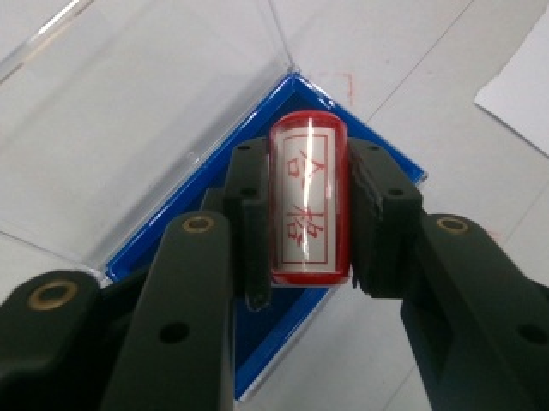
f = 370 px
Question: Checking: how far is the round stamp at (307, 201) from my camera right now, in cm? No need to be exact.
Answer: Roughly 10 centimetres.

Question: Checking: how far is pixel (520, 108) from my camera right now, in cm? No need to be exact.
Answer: Roughly 20 centimetres.

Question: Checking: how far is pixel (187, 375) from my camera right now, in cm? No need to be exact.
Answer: Roughly 5 centimetres.

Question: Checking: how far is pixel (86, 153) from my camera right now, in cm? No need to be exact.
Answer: Roughly 20 centimetres.

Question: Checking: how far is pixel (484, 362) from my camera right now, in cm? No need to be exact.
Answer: Roughly 5 centimetres.

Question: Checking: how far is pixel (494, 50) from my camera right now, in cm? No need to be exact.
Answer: Roughly 20 centimetres.

